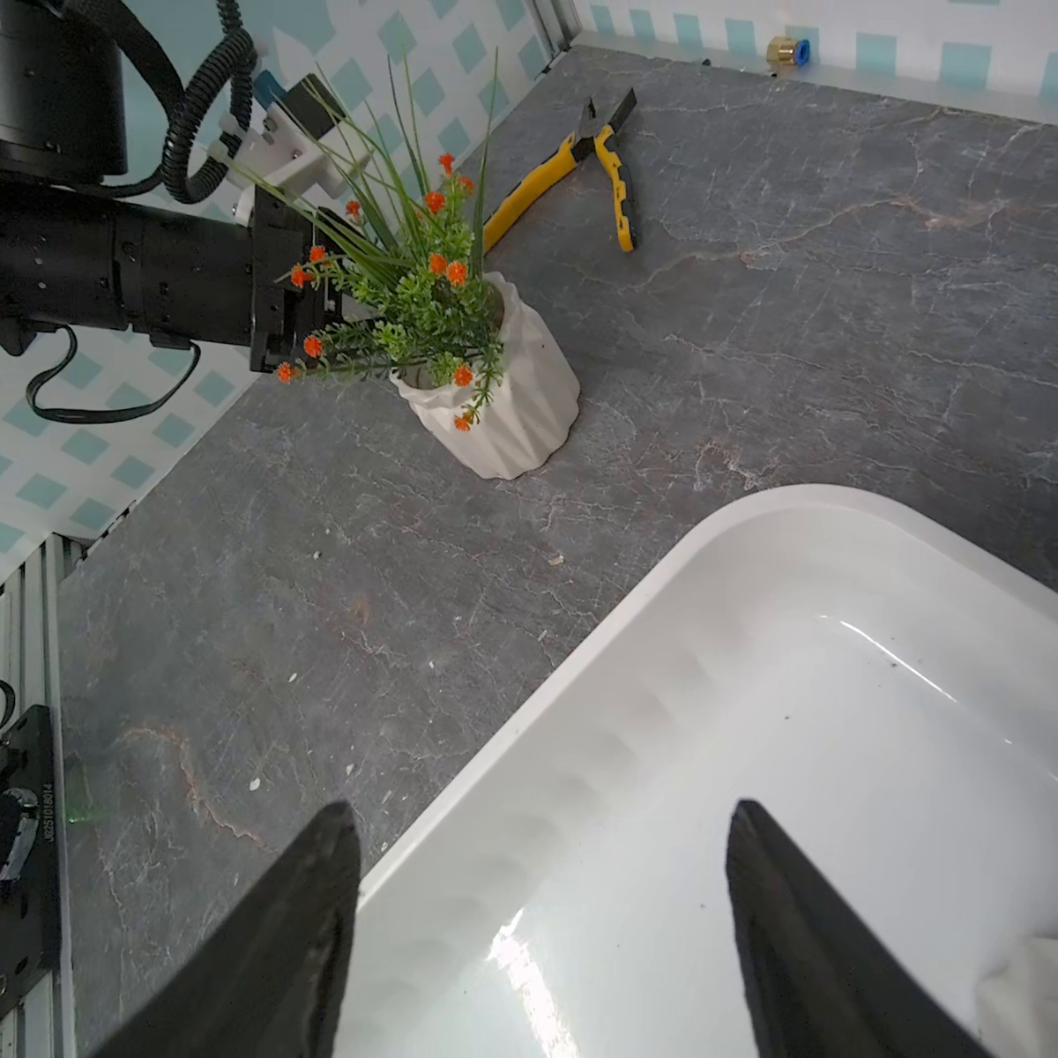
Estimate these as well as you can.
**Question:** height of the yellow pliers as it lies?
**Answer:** It's 1.5cm tall.

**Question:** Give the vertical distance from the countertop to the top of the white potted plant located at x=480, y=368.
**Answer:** It reaches 15.0cm.

